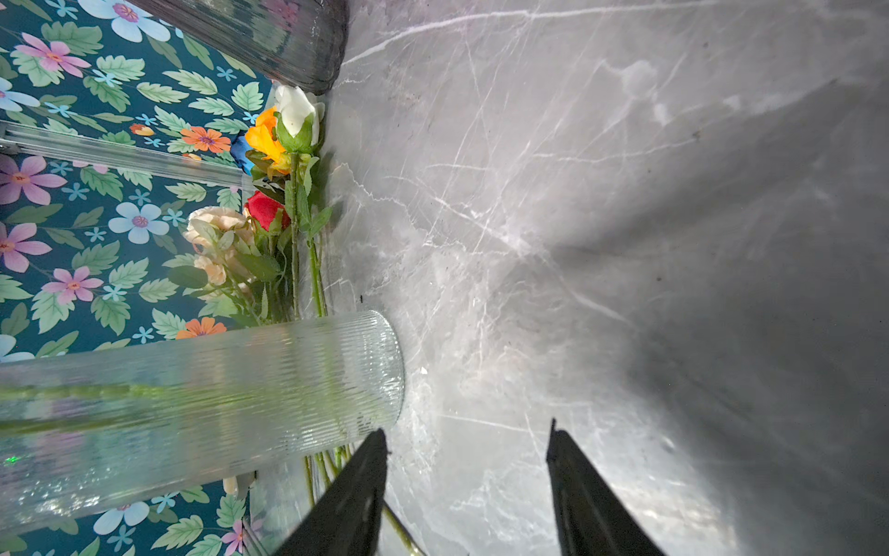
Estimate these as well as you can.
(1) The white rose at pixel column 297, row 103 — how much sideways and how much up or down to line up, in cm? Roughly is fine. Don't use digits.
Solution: Left by sixteen centimetres and up by nine centimetres
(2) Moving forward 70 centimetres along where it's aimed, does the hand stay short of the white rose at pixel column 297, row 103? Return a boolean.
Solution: False
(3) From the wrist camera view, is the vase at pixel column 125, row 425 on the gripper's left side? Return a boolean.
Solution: True
